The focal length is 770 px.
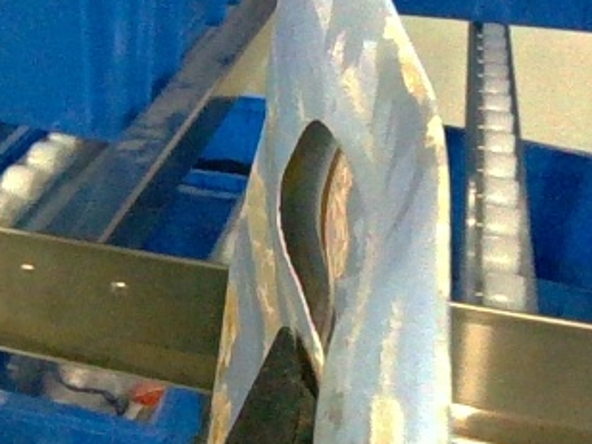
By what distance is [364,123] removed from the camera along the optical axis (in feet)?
0.27

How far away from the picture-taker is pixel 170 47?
1.903ft

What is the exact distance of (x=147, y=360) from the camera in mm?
452

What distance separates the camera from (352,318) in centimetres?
7.9

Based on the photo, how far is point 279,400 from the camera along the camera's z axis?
0.08m

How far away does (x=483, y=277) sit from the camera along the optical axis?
1.569 ft

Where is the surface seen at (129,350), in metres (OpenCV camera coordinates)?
(-0.098, 0.076, 0.452)

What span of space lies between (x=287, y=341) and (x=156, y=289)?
35.4 centimetres

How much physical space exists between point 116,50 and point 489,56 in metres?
0.40

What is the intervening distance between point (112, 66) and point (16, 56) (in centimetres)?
7.4

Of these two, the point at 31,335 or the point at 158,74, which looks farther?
the point at 158,74

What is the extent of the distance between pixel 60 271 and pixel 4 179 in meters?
0.12

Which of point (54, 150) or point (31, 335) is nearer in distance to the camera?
point (31, 335)

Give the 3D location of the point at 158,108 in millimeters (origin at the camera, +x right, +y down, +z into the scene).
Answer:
(-107, -89, 591)

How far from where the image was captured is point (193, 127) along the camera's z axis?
588mm

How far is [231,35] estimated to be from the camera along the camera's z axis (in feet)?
2.33

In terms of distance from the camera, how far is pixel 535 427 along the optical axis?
417mm

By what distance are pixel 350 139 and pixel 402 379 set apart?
28 mm

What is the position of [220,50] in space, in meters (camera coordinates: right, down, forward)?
(-0.068, -0.153, 0.676)

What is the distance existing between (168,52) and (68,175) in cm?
12.4
